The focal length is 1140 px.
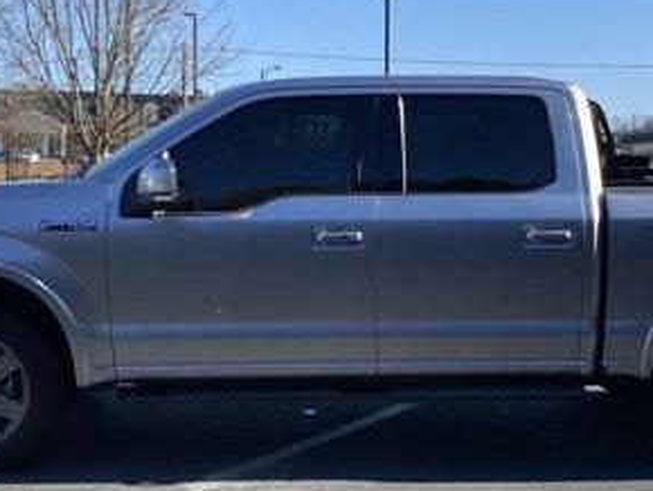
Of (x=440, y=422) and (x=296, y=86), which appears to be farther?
(x=440, y=422)

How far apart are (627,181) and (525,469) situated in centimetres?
189

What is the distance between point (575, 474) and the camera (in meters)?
5.84

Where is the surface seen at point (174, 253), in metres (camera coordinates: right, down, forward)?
(-0.72, 0.04, 5.54)

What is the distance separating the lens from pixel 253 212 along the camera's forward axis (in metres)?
5.56

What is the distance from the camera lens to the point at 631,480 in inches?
225

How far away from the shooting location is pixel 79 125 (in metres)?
16.2

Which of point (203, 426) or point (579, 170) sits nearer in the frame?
point (579, 170)

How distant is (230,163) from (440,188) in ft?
3.40

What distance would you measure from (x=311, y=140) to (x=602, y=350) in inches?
70.0

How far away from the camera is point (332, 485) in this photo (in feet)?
18.5

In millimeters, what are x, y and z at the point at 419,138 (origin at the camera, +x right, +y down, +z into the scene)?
(467, -533, 5662)

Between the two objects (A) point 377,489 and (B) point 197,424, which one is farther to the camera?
(B) point 197,424

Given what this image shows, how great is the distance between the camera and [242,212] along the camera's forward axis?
5564 millimetres

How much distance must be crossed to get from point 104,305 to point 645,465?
9.54ft

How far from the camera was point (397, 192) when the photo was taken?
220 inches

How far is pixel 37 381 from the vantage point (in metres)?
5.65

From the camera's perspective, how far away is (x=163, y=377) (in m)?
5.64

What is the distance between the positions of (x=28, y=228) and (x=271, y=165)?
1.20 metres

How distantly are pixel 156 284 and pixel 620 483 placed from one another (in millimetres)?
2492

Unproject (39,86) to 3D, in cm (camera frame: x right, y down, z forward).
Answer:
(-409, -227, 1656)
